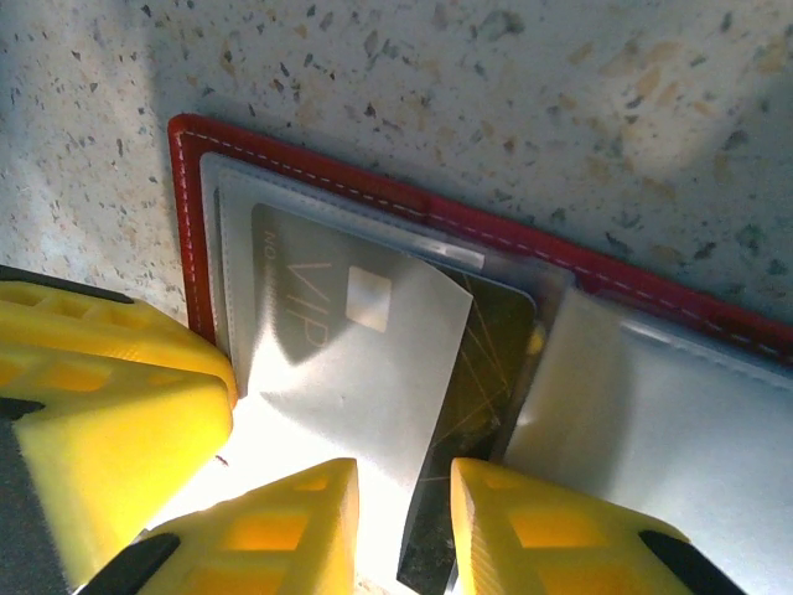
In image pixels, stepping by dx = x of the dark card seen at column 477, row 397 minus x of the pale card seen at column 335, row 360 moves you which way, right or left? right
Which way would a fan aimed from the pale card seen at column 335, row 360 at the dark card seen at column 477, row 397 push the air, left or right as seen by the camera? right
